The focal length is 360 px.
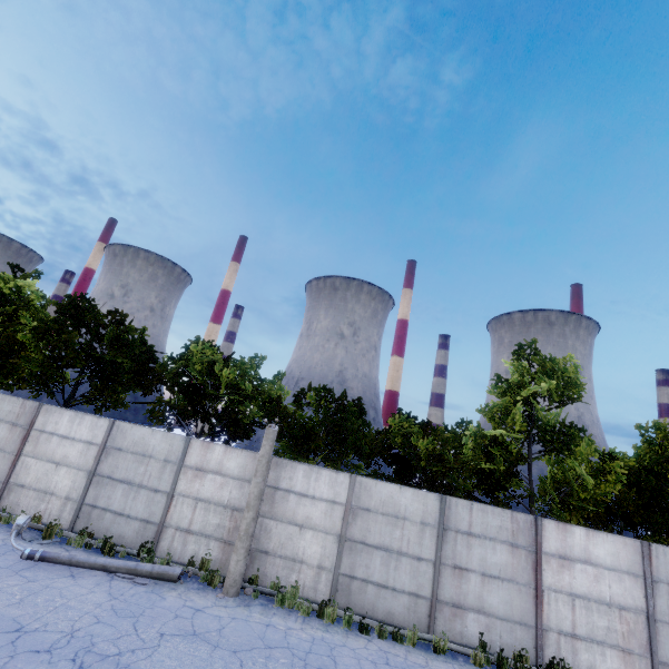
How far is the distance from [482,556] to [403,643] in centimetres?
333

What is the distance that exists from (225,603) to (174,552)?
2.94 metres

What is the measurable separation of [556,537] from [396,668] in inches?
238

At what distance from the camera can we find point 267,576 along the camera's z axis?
11.1 metres

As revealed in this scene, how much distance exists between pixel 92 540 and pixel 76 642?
537 cm

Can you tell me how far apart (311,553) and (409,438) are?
5.79m

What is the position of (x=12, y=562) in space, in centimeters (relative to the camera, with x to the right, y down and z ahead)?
(-829, 590, 917)

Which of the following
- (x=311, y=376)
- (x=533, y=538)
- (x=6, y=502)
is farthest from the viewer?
(x=311, y=376)

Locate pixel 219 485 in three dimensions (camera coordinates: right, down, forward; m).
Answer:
(-3.86, 5.12, 12.01)

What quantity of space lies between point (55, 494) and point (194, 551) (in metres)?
5.43

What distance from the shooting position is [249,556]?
11.3m

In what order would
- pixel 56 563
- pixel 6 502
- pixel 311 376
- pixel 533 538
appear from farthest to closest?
pixel 311 376 → pixel 6 502 → pixel 533 538 → pixel 56 563

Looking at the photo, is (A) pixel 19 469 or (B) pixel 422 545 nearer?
(B) pixel 422 545

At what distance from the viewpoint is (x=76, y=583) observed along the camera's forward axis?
29.1 ft

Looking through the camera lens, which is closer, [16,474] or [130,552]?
[130,552]

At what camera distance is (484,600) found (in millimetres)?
10556

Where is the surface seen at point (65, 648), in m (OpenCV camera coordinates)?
(-4.96, 5.79, 6.60)

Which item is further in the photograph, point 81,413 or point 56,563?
point 81,413

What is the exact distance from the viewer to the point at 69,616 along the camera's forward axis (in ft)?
24.8

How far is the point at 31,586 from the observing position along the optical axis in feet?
27.3

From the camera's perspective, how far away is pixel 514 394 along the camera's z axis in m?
14.7

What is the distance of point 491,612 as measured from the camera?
10.4 metres

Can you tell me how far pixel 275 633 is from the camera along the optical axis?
869 cm
